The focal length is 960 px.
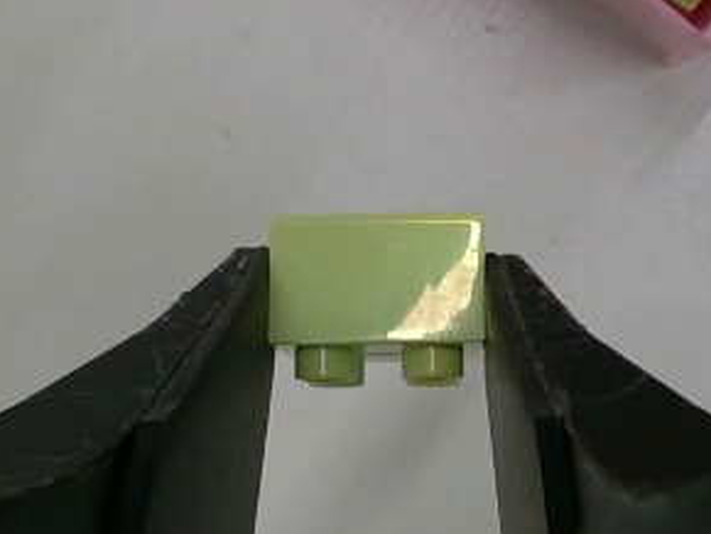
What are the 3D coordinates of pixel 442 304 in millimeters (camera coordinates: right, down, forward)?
(13, 5, 141)

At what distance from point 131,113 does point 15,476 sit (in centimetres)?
26.6

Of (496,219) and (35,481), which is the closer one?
(35,481)

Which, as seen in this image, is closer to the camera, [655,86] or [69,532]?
[69,532]

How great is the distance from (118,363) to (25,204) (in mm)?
251

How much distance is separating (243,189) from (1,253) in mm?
90

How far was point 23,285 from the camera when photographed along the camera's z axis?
338 millimetres

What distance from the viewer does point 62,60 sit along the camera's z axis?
325 mm

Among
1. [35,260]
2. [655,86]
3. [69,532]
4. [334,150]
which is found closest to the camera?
[69,532]

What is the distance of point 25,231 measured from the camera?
0.34 meters

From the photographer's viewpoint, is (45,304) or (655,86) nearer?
(655,86)

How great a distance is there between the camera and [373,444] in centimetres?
32.1

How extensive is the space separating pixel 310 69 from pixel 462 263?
18.2 centimetres

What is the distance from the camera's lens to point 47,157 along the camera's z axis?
33.0 cm

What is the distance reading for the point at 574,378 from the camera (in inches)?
3.67

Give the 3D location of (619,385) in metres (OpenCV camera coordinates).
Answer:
(0.025, 0.011, 0.091)

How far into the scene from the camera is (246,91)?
0.31m

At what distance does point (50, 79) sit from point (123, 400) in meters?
0.26

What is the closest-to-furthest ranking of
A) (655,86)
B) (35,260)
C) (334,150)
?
1. (655,86)
2. (334,150)
3. (35,260)

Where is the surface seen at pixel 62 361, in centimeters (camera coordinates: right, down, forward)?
(-10.0, 3.1, 33.9)

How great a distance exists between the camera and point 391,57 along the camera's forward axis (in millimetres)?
303

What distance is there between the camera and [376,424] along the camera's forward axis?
1.050ft

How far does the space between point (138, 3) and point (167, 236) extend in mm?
78
